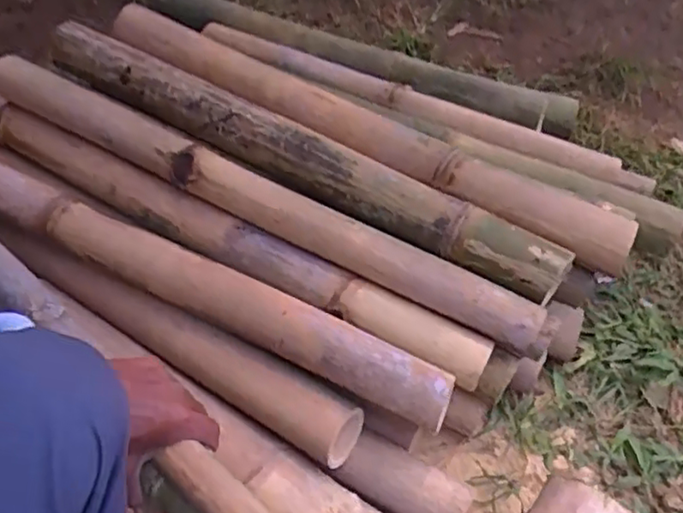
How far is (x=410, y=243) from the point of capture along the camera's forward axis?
2.197 ft

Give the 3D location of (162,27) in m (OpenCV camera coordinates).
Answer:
(-0.233, -0.298, 0.840)

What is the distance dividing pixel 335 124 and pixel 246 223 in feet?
0.534

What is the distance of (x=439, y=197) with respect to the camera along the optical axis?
66.8 cm

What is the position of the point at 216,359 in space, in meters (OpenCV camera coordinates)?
(-0.131, 0.107, 0.675)

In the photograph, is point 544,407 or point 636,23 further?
point 636,23

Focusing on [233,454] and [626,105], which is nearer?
[233,454]

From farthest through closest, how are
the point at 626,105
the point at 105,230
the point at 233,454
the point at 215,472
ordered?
the point at 626,105 > the point at 105,230 > the point at 233,454 > the point at 215,472

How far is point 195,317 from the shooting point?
687mm

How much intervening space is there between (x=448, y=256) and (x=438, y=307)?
0.058m

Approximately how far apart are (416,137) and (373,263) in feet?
0.558

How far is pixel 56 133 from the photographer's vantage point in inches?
31.01

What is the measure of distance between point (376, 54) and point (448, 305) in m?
0.562

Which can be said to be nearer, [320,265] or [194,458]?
[194,458]

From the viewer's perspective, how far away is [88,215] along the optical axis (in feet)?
2.366

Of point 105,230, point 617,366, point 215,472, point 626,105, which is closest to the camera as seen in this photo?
point 215,472

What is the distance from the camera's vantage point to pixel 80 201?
0.764 metres

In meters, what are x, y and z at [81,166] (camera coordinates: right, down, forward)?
(-0.311, -0.107, 0.774)

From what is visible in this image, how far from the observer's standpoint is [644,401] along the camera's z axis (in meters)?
0.787

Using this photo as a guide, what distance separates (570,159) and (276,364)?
518 millimetres

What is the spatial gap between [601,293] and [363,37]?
60.1 cm

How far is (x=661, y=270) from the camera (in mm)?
899

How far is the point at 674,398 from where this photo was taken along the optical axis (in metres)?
0.787
